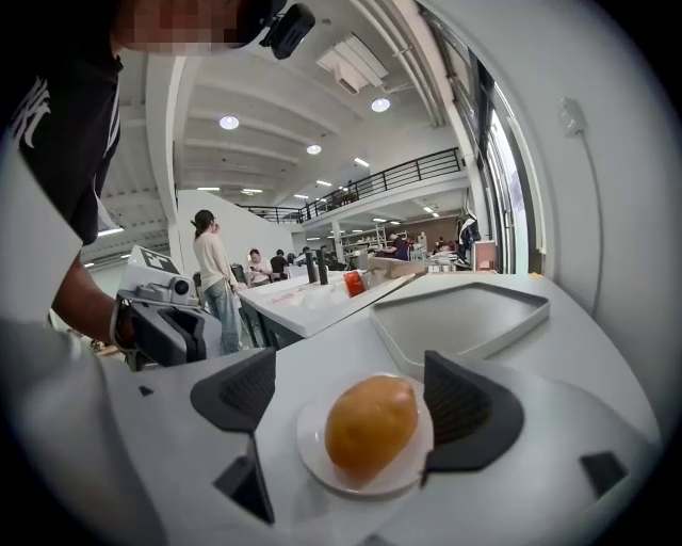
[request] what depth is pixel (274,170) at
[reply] I'd say 601.7 cm.
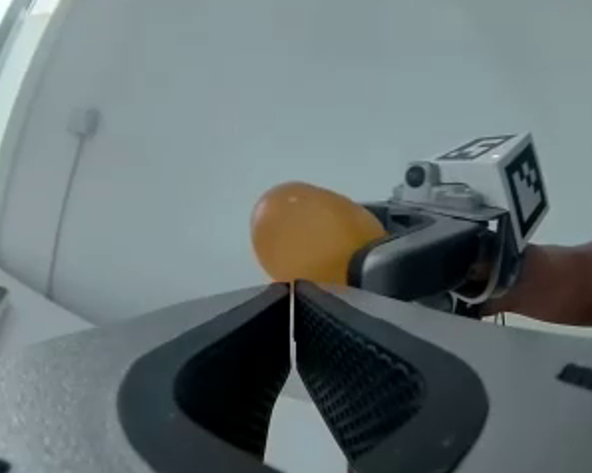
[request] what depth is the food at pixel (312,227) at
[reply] I'd say 16.6 cm.
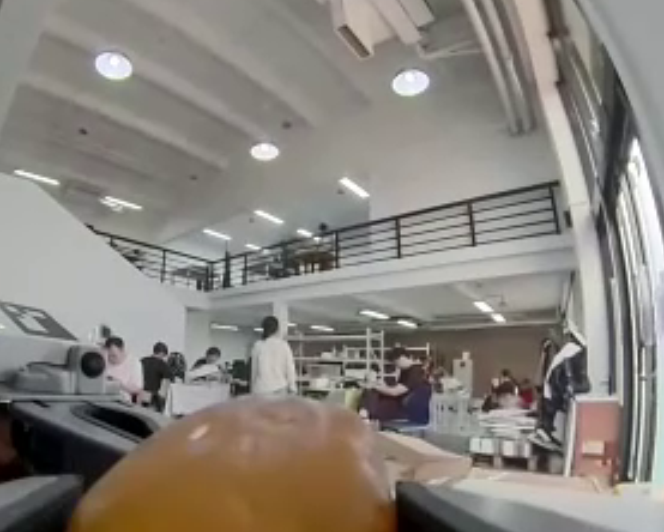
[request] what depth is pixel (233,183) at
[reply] I'd say 725.1 cm.
